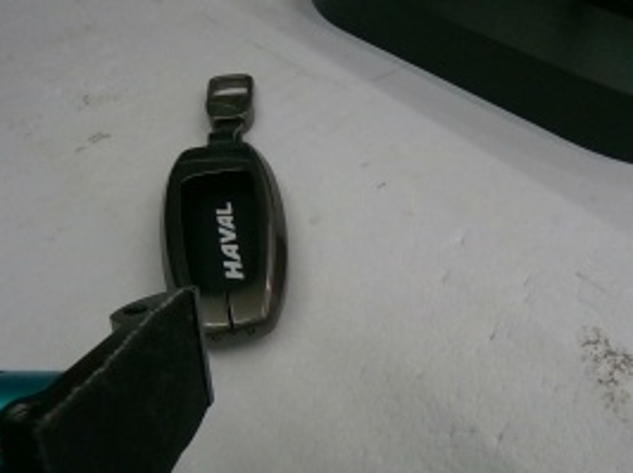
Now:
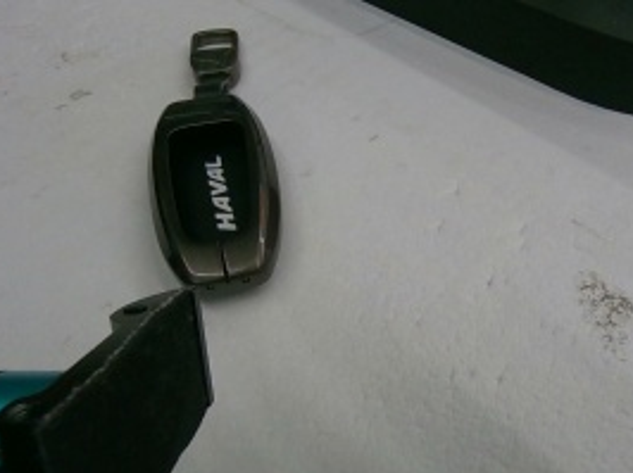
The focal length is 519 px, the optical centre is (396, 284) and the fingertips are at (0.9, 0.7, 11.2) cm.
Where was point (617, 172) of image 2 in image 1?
[622, 223]
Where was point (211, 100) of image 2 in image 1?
[224, 147]
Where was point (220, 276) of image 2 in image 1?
[225, 327]
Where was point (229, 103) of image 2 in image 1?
[241, 150]
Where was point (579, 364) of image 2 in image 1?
[580, 424]
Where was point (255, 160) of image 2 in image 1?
[265, 208]
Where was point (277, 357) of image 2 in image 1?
[279, 409]
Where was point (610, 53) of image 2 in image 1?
[615, 106]
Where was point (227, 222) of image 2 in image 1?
[234, 270]
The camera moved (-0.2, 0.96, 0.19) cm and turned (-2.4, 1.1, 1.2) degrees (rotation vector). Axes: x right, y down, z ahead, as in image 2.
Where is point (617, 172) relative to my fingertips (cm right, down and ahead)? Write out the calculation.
Same point in image 1: (622, 223)
Lens distortion: small
Corrected for the turn = (622, 223) rotated by (2.4, -1.1, -1.2) degrees = (610, 197)
Parallax in y = 197 - 172 = 25 px
Pixels from centre = 197 - 284 = -87 px
Depth = (focal length * move down - pixels from centre * move ahead) / parallax = (519 * 0.96 - (-87) * 0.19) / 25 = (498.24 - (-16.53)) / 25 = 514.77 / 25 = 20.6 cm
Right of the camera = (x - centre x) * depth / focal length = (617 - 396) * 20.6 / 519 = 8.8 cm
Down from the camera = (y - centre y) * depth / focal length = (172 - 284) * 20.6 / 519 = -4.4 cm
From the fingertips = (right, down, depth) - fingertips = (8.8, -4.4, 20.6) - (0.9, 0.7, 11.2) = (7.9, -5.1, 9.4) cm
If I closed now, would that point be between the fingertips? no
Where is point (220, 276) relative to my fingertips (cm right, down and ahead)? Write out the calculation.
Same point in image 1: (225, 327)
Lens distortion: small
Corrected for the turn = (225, 327) rotated by (2.4, -1.1, -1.2) degrees = (215, 309)
Parallax in y = 309 - 276 = 33 px
Pixels from centre = 309 - 284 = 25 px
Depth = (focal length * move down - pixels from centre * move ahead) / parallax = (519 * 0.96 - 25 * 0.19) / 33 = (498.24 - 4.75) / 33 = 493.49 / 33 = 15.0 cm
Right of the camera = (x - centre x) * depth / focal length = (220 - 396) * 15.0 / 519 = -5.1 cm
Down from the camera = (y - centre y) * depth / focal length = (276 - 284) * 15.0 / 519 = -0.2 cm
From the fingertips = (right, down, depth) - fingertips = (-5.1, -0.2, 15.0) - (0.9, 0.7, 11.2) = (-6.0, -0.9, 3.8) cm
If I closed now, would that point be between the fingertips? no
